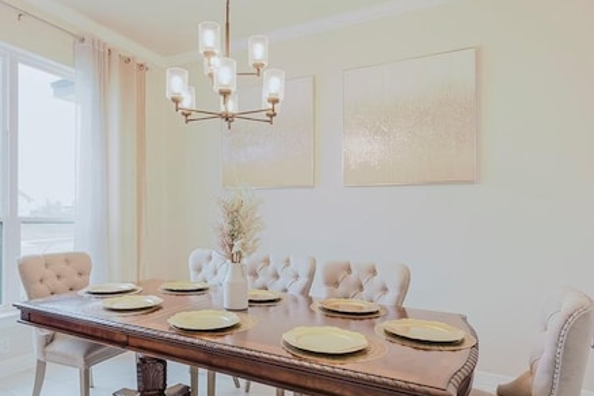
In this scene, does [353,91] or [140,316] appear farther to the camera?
[353,91]

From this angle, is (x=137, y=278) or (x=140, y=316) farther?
(x=137, y=278)

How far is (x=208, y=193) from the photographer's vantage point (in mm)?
4210

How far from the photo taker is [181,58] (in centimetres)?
439

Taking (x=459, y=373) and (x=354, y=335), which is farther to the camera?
(x=354, y=335)

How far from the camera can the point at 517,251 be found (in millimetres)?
3050

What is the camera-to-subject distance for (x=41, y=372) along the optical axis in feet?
7.66

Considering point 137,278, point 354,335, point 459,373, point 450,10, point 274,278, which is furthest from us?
point 137,278

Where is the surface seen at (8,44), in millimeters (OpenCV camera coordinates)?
(-2219, -1184, 2980)

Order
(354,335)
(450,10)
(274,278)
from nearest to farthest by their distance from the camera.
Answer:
(354,335) < (274,278) < (450,10)

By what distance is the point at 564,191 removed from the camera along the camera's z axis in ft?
9.71

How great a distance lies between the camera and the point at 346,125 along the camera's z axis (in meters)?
3.60

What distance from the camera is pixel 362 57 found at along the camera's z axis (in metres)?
3.58

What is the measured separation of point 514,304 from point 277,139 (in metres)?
2.29

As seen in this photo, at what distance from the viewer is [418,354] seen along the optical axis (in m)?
1.44

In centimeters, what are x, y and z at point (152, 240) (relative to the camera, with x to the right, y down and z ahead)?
(-157, 46, 430)

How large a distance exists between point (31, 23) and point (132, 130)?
1.19 m

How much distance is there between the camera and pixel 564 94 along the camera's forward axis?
2986 mm

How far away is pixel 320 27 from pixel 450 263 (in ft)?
7.40

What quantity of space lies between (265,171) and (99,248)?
1672 millimetres

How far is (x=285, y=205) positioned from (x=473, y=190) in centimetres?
154

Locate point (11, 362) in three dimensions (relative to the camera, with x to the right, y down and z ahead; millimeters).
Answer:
(-2215, 1279, 2932)

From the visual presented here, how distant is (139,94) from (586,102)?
12.1ft
